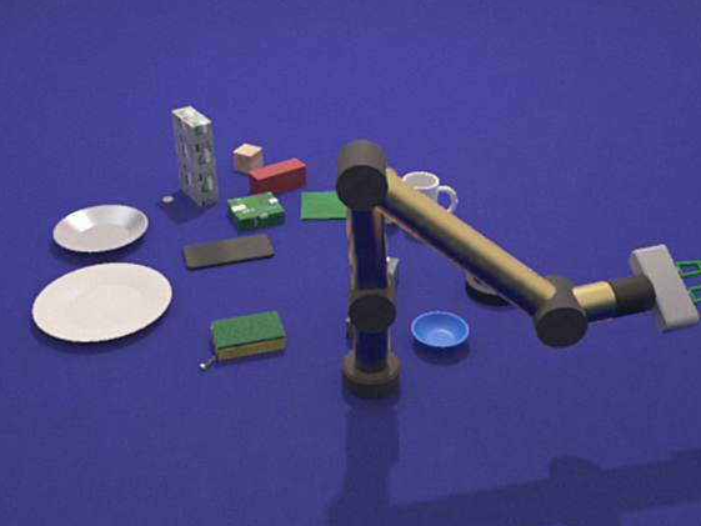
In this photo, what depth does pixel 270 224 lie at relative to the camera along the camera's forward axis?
163.9cm

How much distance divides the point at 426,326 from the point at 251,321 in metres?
0.273

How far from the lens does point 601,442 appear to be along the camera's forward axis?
1154mm

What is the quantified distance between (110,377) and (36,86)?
1.247 m

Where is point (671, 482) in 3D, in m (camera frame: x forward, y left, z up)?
(1.094, -0.406, -0.278)

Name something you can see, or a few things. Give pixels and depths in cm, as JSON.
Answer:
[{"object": "sponge", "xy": [248, 335], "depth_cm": 131.1}, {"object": "tile", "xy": [321, 206], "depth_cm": 169.1}, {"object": "plate", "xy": [100, 228], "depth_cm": 162.8}, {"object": "cube", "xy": [248, 159], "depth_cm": 180.5}]

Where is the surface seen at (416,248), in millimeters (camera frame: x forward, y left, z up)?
(1571, -120, 27)

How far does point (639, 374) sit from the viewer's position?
4.172ft

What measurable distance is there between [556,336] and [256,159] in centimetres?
92.5

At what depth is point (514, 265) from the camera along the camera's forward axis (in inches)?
42.38

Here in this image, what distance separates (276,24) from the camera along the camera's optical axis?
268.4cm

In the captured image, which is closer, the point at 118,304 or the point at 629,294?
the point at 629,294

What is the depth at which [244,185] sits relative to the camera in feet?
5.837

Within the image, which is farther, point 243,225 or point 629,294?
point 243,225

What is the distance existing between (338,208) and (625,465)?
0.776 metres

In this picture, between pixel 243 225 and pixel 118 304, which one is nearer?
pixel 118 304

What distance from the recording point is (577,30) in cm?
262.5

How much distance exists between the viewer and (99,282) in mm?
1468
